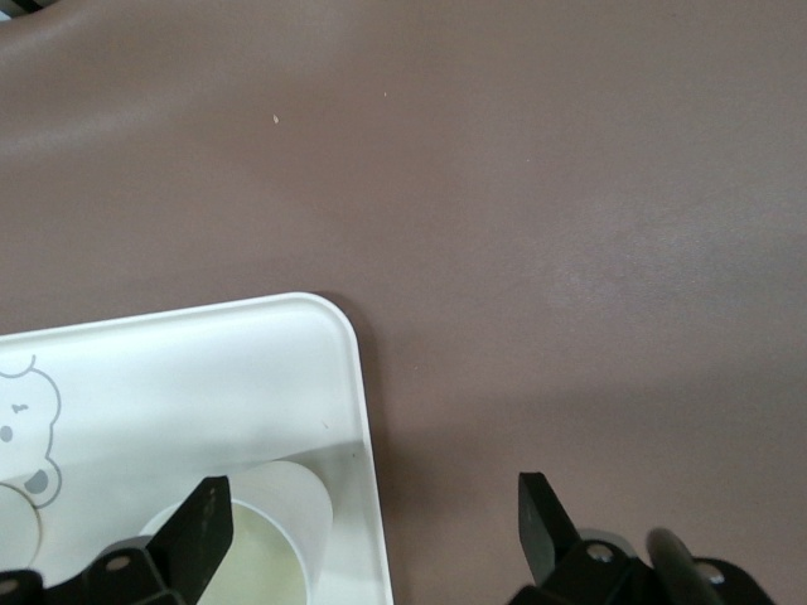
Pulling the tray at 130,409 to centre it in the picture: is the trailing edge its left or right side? left
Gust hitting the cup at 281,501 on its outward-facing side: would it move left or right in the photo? right
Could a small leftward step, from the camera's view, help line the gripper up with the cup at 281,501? yes
